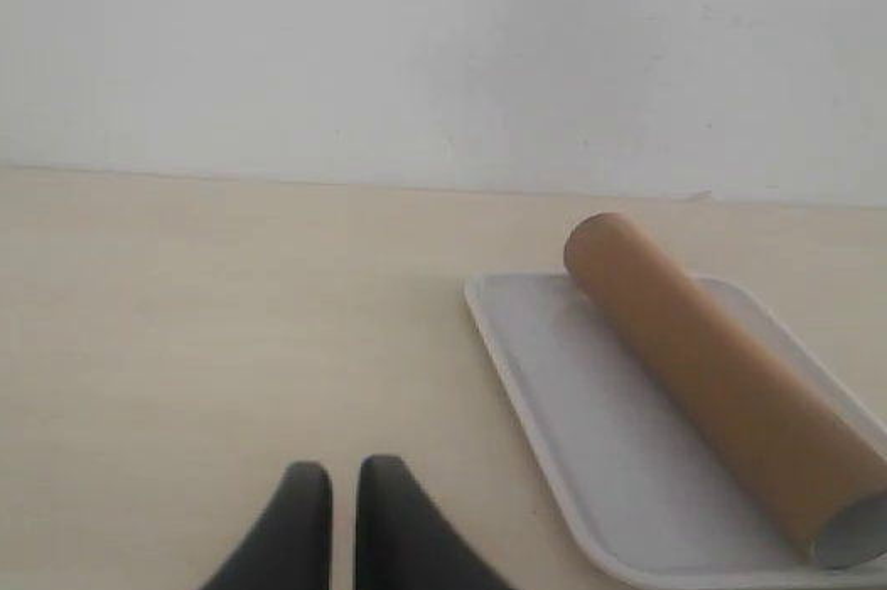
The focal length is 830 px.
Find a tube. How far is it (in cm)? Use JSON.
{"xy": [719, 376], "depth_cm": 40.4}
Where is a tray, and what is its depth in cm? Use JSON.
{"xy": [577, 405], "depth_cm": 43.7}
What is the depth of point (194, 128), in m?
0.633
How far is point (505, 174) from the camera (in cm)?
66.6
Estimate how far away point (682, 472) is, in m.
0.399
